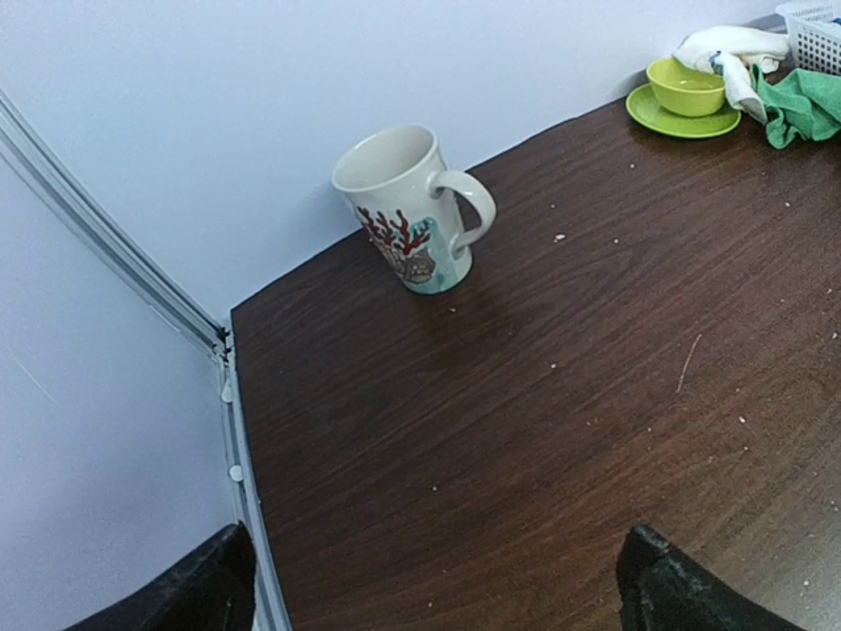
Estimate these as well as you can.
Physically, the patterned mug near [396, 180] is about 15.3 cm in length.
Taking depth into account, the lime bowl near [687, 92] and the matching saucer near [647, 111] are 6.9 cm apart.
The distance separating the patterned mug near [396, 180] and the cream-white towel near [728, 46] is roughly 57.5 cm.
